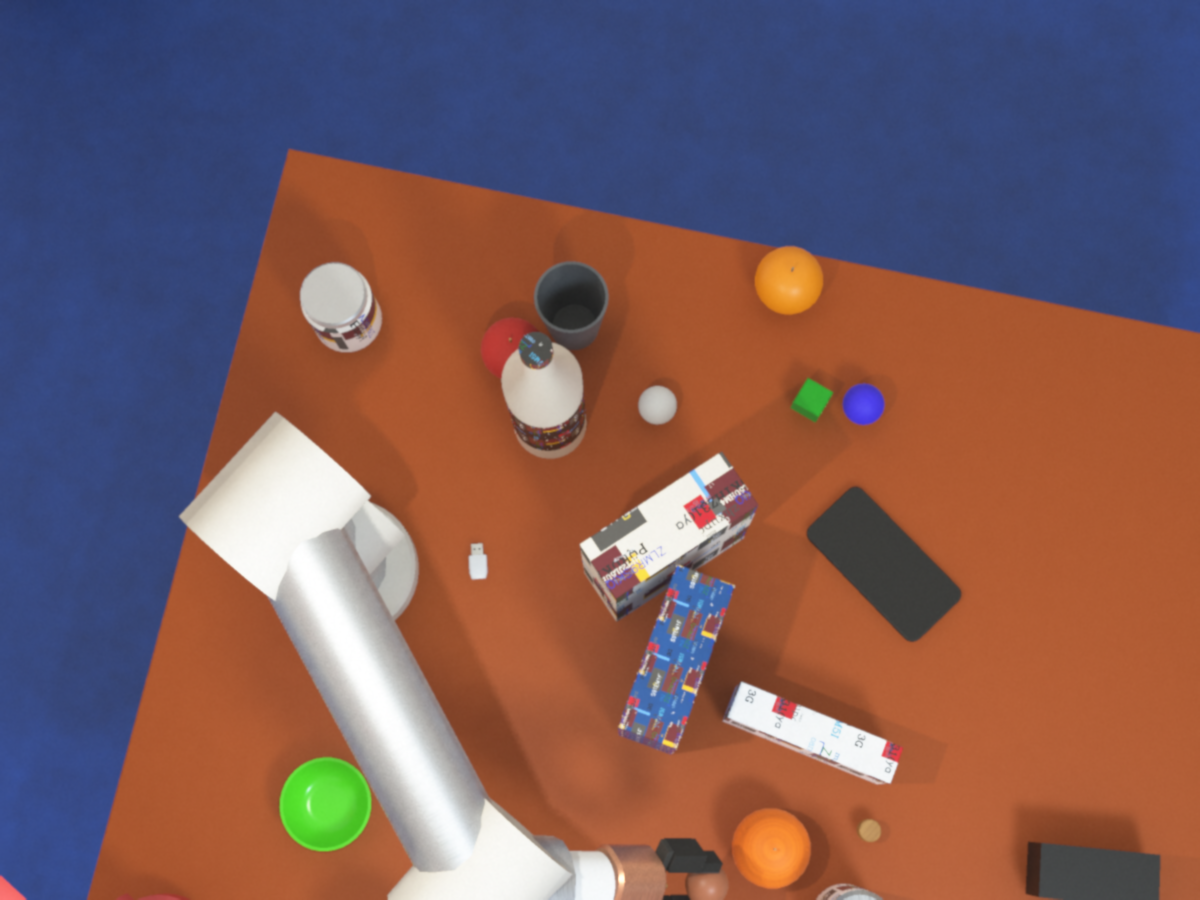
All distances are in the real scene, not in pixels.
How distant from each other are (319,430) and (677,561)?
0.44 metres

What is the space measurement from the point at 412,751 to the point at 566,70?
160.7 centimetres

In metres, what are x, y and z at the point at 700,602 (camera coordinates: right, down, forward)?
(0.091, 0.138, 1.541)

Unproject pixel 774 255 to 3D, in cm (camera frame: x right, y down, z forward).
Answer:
(18.1, -20.1, 175.6)

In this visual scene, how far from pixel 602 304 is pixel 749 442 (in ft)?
0.70

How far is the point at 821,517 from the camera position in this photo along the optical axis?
1748 millimetres

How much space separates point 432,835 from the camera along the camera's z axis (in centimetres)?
138.1

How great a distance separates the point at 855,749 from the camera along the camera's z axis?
5.323 ft

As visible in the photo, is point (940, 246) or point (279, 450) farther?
point (940, 246)

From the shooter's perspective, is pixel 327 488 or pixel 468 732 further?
pixel 468 732

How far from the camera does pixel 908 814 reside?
169.5cm

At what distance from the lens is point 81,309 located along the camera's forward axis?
8.736 ft

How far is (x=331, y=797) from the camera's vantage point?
5.584 feet

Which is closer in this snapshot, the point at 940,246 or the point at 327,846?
the point at 327,846

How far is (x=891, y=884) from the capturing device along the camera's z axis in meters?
1.68

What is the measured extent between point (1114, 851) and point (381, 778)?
726 mm

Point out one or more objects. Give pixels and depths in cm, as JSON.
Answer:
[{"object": "box", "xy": [668, 535], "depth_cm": 154.7}, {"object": "cup", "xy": [571, 303], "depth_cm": 179.9}]

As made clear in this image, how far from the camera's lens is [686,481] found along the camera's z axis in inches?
61.29
